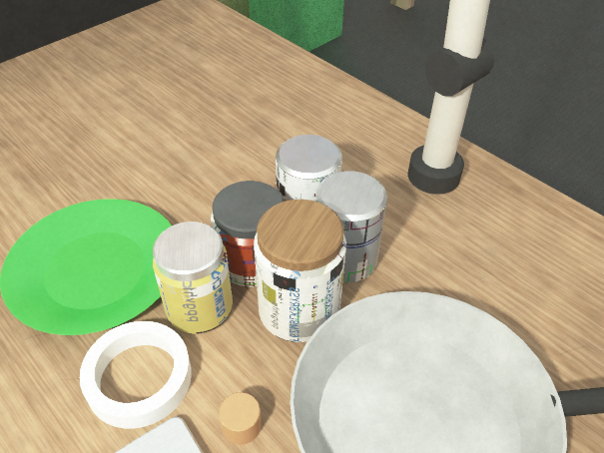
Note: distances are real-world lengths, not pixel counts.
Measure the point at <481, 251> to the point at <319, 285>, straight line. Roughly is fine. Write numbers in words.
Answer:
twenty-five centimetres
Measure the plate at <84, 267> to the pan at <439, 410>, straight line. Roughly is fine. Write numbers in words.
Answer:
forty-two centimetres
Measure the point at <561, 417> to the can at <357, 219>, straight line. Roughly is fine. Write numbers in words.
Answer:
twenty-five centimetres
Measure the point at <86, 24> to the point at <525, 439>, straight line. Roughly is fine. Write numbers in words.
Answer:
ninety-five centimetres
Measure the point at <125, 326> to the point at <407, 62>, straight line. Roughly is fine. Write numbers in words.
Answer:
two hundred twenty-one centimetres
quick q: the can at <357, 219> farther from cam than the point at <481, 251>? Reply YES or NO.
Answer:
NO
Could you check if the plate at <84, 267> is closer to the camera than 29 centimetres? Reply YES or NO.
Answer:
NO
